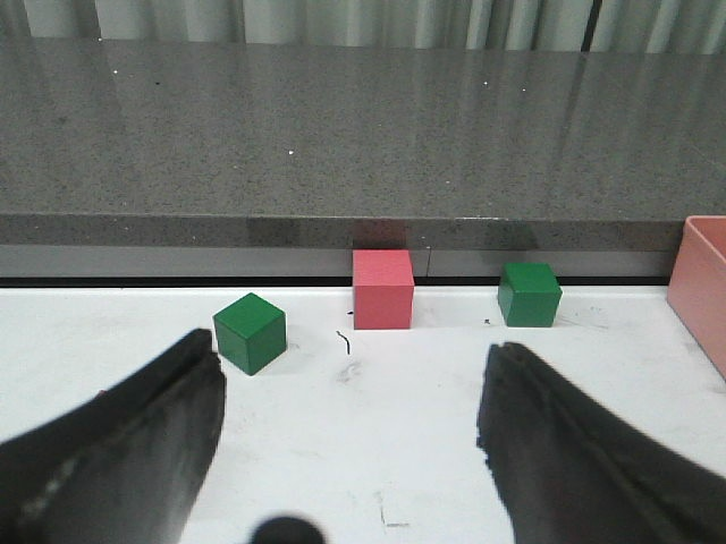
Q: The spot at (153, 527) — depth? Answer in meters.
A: 0.085
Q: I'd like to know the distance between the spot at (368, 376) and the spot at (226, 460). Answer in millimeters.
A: 146
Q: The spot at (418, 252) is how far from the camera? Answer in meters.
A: 0.609
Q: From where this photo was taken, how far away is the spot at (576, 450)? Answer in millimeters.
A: 81
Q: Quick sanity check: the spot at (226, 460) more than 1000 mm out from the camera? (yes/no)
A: no
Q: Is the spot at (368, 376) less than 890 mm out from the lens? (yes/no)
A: yes
